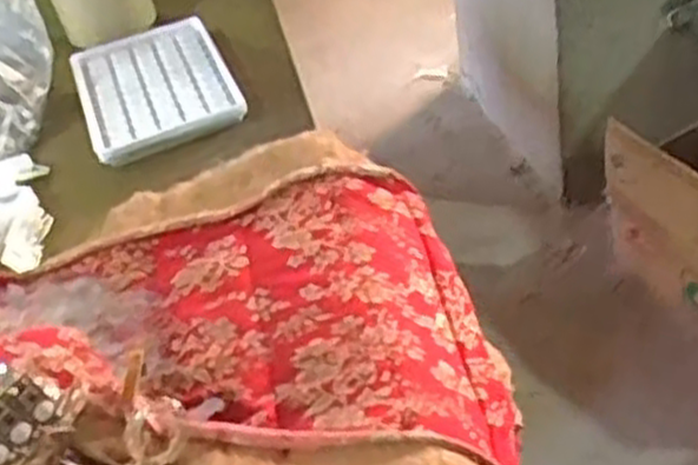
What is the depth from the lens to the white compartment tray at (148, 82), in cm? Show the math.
Edges: (83, 117), (229, 68)
Actual size parallel to the image plane ~ 10.6 cm
Size in pixels = sqrt((229 - 83)**2 + (117 - 68)**2) = 154 px
Focal length ~ 890 px
Distance = focal length * actual size / size in pixels = 890 * 10.6 / 154 = 61.3 cm
